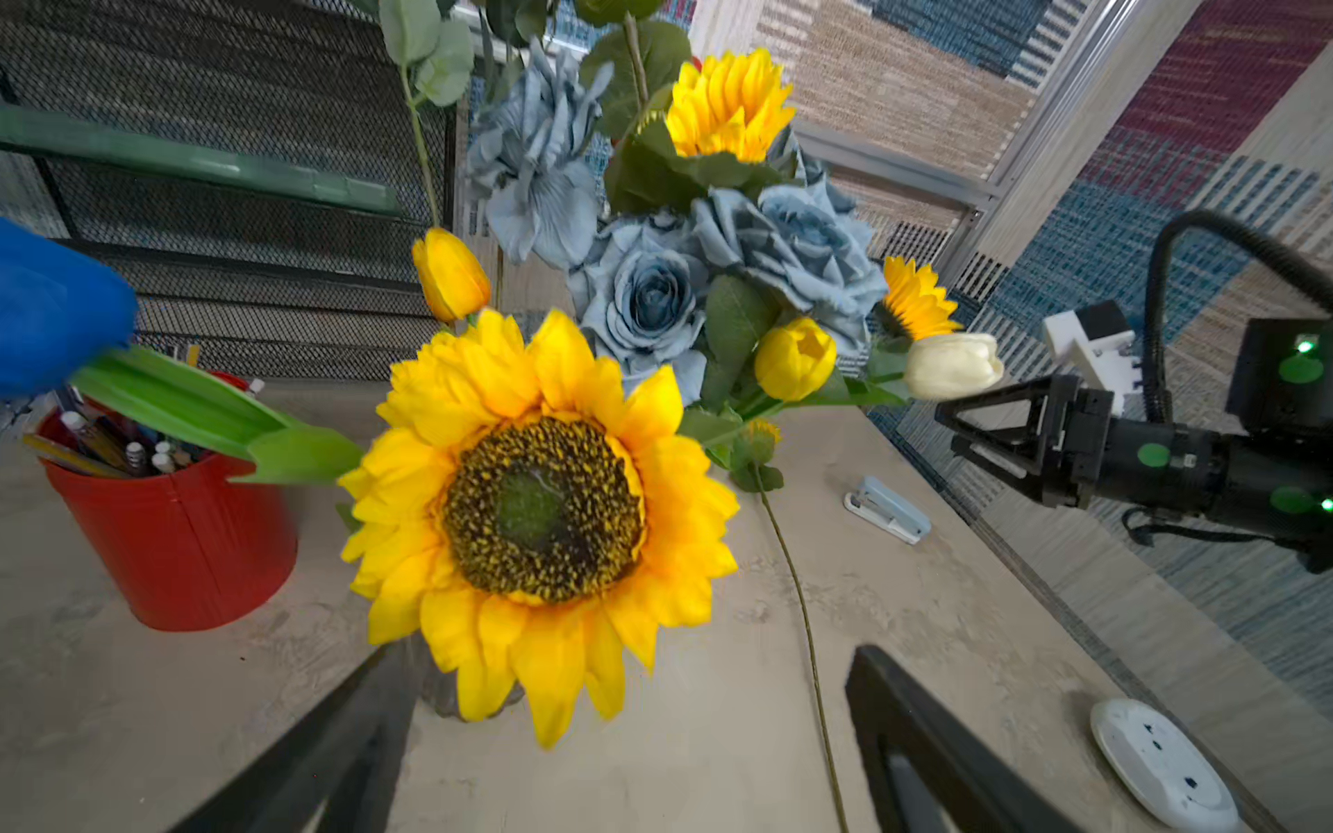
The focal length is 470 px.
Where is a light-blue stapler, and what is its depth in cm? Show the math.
Location: (887, 509)
Opposite edges: (855, 489), (923, 537)
Apparent size = √((923 - 855)² + (537 - 489)²) = 83 px
Physical size ≈ 10.7 cm
Distance from the camera = focal length · physical size / apparent size = 470 · 10.7 / 83 = 60.6 cm
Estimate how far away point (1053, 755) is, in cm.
46.0
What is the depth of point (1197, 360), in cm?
54.3
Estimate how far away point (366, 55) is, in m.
0.401
